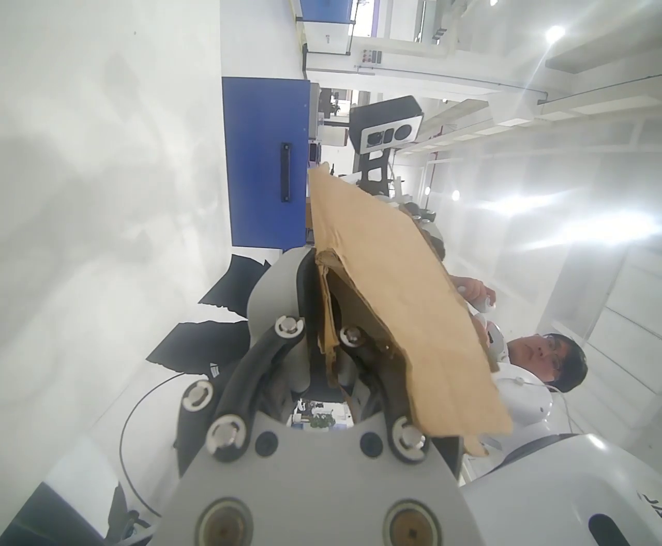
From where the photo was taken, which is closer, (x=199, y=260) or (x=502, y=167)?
(x=199, y=260)

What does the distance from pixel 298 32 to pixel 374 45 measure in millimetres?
1512

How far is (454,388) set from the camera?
0.072 meters

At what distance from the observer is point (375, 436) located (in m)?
0.061

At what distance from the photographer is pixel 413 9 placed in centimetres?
461.4

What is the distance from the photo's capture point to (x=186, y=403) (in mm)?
68

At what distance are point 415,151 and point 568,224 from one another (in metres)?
4.313

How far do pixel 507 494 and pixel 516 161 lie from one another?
6.200m

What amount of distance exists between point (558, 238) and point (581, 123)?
193.4cm

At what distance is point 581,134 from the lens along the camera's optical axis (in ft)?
11.937

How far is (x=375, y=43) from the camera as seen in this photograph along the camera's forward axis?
15.234 feet

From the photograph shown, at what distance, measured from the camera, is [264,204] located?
631mm

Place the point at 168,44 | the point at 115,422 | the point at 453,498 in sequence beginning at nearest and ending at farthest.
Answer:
1. the point at 453,498
2. the point at 168,44
3. the point at 115,422

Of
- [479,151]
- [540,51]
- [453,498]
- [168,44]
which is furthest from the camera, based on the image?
[479,151]

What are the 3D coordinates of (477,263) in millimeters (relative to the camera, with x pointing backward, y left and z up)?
(-5316, -3405, 211)

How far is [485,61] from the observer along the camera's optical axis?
4229mm

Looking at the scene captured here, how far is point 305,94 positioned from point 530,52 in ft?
19.365

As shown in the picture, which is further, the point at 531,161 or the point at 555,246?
the point at 531,161

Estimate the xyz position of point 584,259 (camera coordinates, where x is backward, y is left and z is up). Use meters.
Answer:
(-3.652, -4.174, 0.210)

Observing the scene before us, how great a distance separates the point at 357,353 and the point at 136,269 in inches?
10.82

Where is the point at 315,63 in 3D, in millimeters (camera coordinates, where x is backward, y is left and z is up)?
(-4914, 127, 4300)

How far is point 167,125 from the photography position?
291mm
